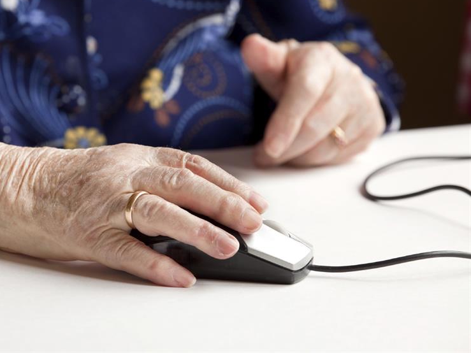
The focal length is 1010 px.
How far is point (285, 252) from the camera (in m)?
0.559
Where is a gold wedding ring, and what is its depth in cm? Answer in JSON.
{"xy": [132, 206], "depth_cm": 56.7}
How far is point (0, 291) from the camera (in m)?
0.561
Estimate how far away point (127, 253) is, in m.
0.569
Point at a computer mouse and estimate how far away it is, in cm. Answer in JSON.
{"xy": [249, 259], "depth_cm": 55.6}
